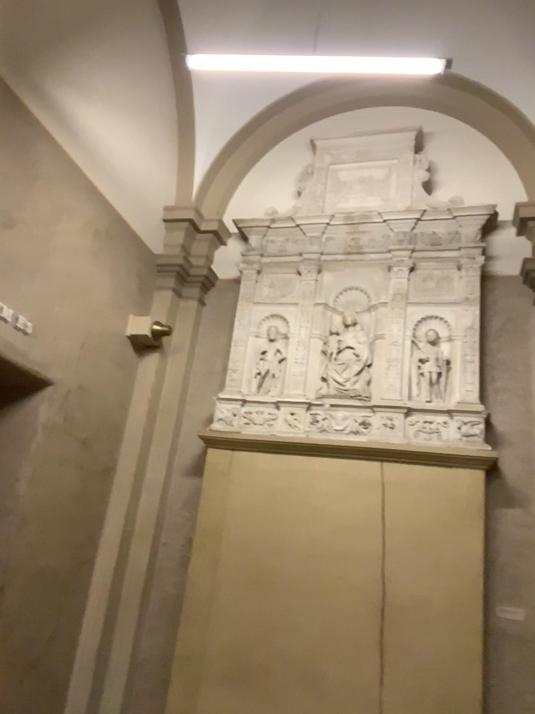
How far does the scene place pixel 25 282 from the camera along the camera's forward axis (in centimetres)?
377

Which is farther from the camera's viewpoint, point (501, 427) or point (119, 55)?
point (119, 55)

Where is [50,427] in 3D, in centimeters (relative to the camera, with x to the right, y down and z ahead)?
(-151, 50, 408)

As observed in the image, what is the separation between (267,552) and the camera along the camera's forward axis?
4.43 m

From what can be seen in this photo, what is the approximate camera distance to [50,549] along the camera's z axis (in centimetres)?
409

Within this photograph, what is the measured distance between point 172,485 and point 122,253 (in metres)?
1.98

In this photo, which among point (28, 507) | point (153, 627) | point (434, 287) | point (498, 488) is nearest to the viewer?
point (28, 507)

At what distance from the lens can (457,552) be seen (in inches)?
161

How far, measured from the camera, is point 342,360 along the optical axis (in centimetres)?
488

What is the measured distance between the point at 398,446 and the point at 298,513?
2.99 ft

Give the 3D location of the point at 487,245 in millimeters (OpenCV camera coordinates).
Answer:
(1778, -889, 4785)

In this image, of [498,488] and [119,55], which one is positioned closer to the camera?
[498,488]

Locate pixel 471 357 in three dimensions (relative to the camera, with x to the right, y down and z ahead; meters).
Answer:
(1.60, 0.02, 4.67)

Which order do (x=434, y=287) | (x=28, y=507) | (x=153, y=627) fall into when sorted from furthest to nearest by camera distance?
(x=434, y=287), (x=153, y=627), (x=28, y=507)

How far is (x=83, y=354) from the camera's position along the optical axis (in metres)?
4.41

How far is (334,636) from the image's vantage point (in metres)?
4.09

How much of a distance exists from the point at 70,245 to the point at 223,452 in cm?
198

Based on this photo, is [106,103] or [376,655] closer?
[376,655]

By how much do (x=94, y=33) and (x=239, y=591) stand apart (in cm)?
430

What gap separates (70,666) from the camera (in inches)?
168

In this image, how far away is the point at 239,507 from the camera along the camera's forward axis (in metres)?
4.61

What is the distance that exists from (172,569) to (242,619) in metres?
0.76

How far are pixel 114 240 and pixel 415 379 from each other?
8.72 feet
